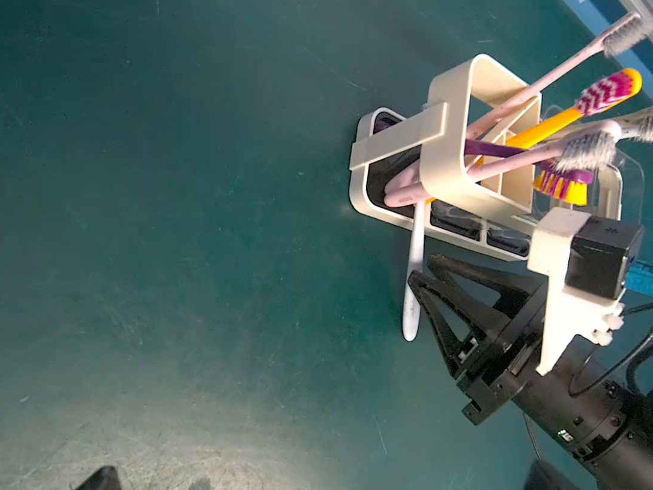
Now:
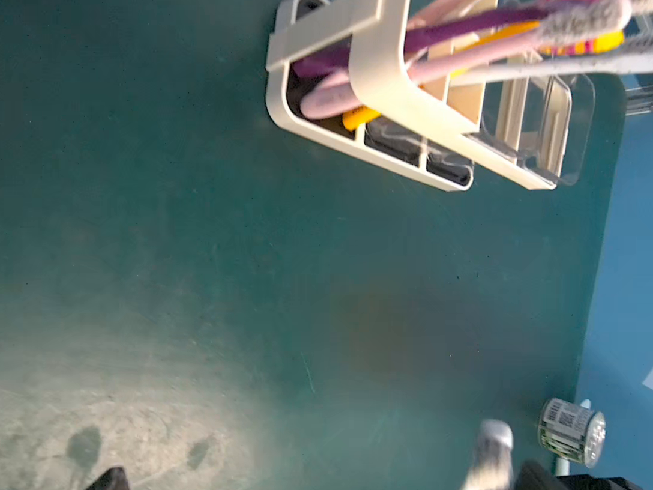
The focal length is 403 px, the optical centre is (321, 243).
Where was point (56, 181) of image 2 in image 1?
[183, 280]
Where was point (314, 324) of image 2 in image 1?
[383, 388]
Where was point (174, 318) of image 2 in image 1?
[266, 385]
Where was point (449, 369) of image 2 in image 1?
[517, 431]
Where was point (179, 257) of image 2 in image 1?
[270, 333]
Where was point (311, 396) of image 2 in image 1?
[383, 456]
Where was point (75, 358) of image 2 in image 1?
[194, 419]
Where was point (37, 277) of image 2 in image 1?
[169, 355]
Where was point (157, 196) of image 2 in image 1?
[253, 284]
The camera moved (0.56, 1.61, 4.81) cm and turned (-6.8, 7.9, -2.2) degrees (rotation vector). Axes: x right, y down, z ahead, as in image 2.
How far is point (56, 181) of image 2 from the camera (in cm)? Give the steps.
Match in image 1: (183, 280)
Lens distortion: small
Without the rotation = (183, 280) rotated by (6.8, -7.9, 2.2) degrees = (117, 226)
Parallax in x = 117 − 56 = 61 px
Pixels from centre = 117 − 321 = -204 px
Depth = (focal length × move right − pixels from centre × move ahead) ÷ parallax = (403 × 0.56 − (-204) × 4.81) ÷ 61 = (225.68 − (-981.24)) ÷ 61 = 1206.92 ÷ 61 = 19.8 cm
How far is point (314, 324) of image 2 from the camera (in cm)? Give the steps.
Match in image 1: (383, 388)
Lens distortion: small, but non-square pixels can throw off triangulation
Depth ≈ 30.4 cm
